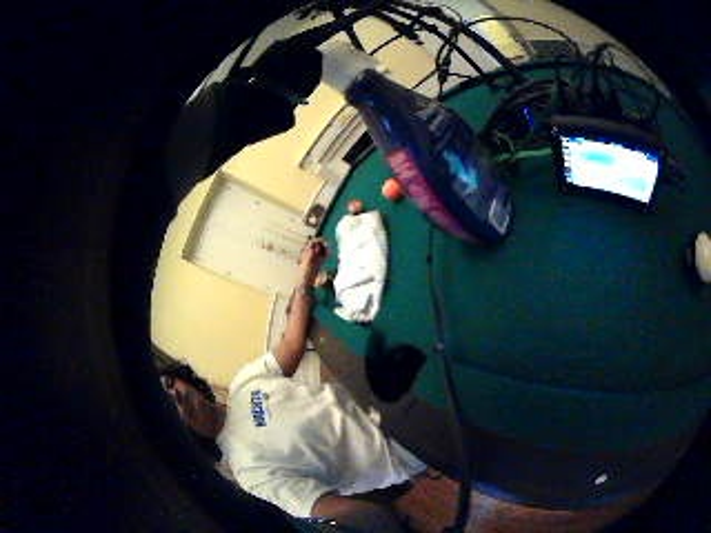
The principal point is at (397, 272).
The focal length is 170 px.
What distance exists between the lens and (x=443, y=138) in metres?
0.11

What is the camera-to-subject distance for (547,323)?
0.13 meters

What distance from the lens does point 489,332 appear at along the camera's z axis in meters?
0.18

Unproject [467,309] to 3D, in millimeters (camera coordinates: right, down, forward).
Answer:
(93, 50, 214)

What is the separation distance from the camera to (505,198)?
0.565ft

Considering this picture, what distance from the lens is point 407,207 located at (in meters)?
0.40

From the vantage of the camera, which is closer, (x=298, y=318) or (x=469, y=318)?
(x=469, y=318)

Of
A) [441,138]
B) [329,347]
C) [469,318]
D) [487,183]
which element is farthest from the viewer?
[329,347]

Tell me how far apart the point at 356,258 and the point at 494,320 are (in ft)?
1.05

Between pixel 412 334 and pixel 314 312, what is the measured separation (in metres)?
0.47

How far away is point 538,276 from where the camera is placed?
0.512ft

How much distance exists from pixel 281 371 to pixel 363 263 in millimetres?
593

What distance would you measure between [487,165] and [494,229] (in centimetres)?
7.3

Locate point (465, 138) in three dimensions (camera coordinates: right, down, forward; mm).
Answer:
(62, -124, 121)

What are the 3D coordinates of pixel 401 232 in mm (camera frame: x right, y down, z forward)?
(7, -94, 386)

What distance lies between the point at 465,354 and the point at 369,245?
29.3 cm

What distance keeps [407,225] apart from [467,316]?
0.802ft

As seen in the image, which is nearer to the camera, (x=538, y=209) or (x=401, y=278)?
(x=538, y=209)

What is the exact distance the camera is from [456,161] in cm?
12.2

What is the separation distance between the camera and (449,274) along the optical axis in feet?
0.83

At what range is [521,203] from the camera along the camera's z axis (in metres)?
0.19

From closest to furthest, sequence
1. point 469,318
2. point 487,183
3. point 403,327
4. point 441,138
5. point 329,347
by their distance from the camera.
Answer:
point 441,138
point 487,183
point 469,318
point 403,327
point 329,347

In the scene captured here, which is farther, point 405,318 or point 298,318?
point 298,318
